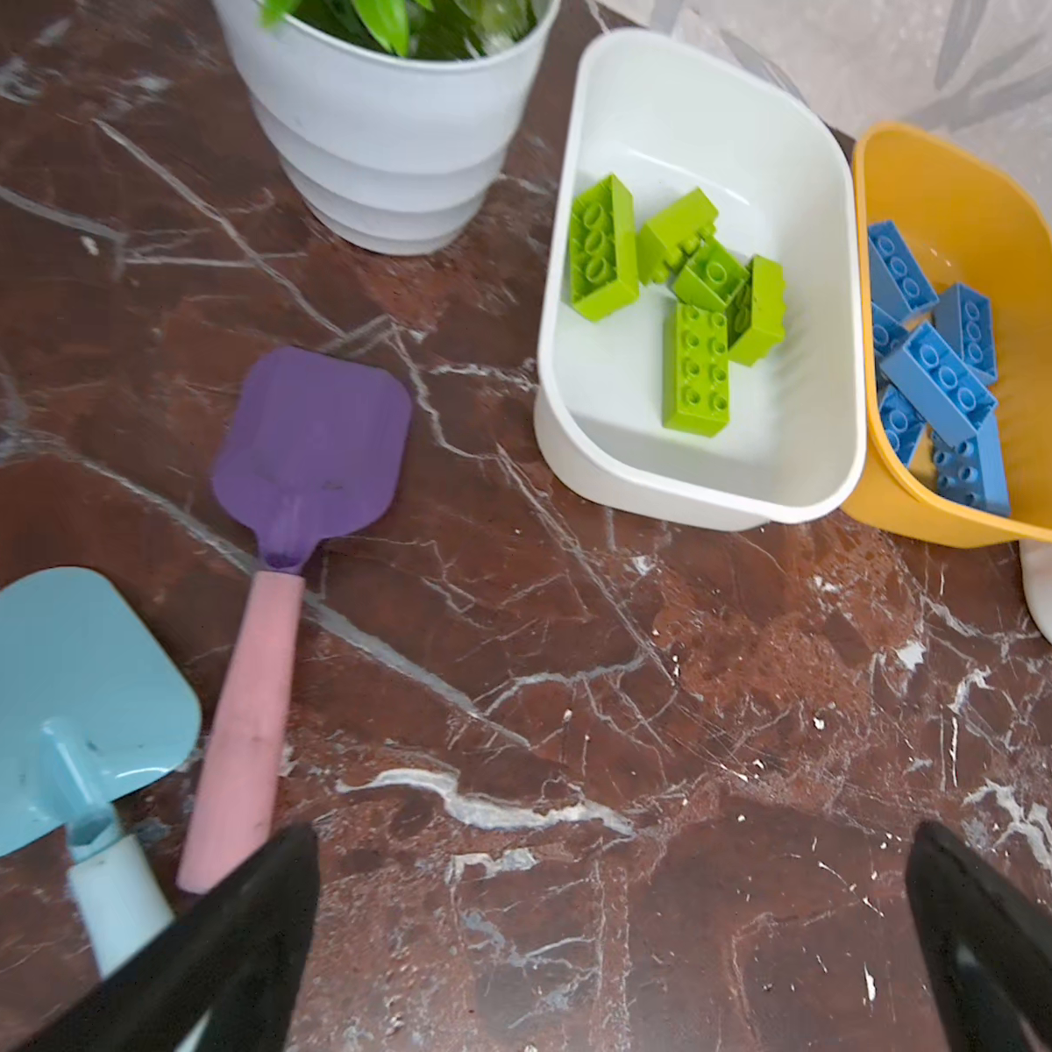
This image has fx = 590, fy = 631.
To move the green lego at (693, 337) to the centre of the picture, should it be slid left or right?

left

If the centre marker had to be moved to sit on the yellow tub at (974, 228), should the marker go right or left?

right

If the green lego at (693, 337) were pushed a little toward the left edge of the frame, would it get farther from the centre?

no

